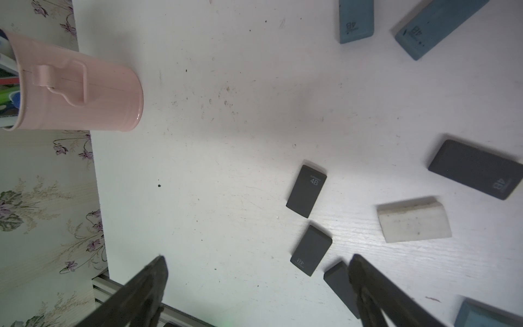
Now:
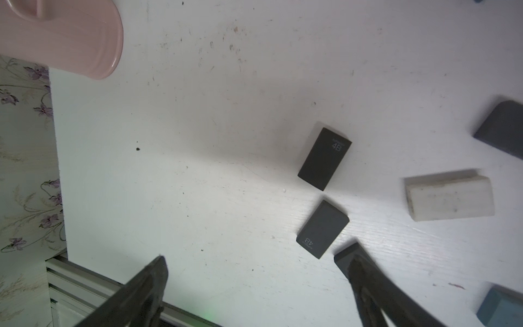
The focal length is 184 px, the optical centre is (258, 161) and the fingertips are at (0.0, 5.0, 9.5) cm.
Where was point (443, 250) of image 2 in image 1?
[417, 267]
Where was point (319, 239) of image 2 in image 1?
[309, 259]
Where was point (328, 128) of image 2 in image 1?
[307, 165]
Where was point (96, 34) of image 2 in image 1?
[124, 101]
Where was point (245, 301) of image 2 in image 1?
[254, 313]
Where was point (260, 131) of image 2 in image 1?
[253, 169]
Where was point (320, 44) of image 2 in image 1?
[294, 97]
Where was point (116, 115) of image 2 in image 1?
[141, 159]
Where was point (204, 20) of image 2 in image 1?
[203, 82]
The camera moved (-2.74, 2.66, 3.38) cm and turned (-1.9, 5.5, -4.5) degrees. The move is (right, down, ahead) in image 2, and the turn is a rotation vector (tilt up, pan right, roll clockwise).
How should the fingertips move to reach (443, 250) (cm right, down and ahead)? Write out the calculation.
Same point in image 1: (417, 267)
Lens distortion: small
Without the rotation = (417, 267) rotated by (1.9, -5.5, 4.5) degrees = (378, 262)
Shift in x = 378 − 443 = -65 px
Pixels from centre = 378 − 258 = 120 px
Depth = (focal length × move right − pixels from centre × move ahead) / shift = (184 × (-2.74) − 120 × 3.38) / (-65) = (-504.16 − 405.6) / (-65) = -909.76 / (-65) = 14.0 cm
Right of the camera ≈ 14.2 cm
Down from the camera ≈ 6.4 cm
Offset = (right, down, depth) − fingertips = (14.2, 6.4, 14.0) − (0.0, 5.0, 9.5) = (14.2, 1.4, 4.5) cm
Between the fingers? no
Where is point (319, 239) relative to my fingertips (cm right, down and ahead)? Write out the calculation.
Same point in image 1: (309, 259)
Lens distortion: small
Without the rotation = (309, 259) rotated by (1.9, -5.5, 4.5) degrees = (282, 252)
Shift in x = 282 − 319 = -37 px
Pixels from centre = 282 − 258 = 24 px
Depth = (focal length × move right − pixels from centre × move ahead) / shift = (184 × (-2.74) − 24 × 3.38) / (-37) = (-504.16 − 81.12) / (-37) = -585.28 / (-37) = 15.8 cm
Right of the camera ≈ 5.3 cm
Down from the camera ≈ 6.3 cm
Offset = (right, down, depth) − fingertips = (5.3, 6.3, 15.8) − (0.0, 5.0, 9.5) = (5.3, 1.3, 6.3) cm
Between the fingers? no
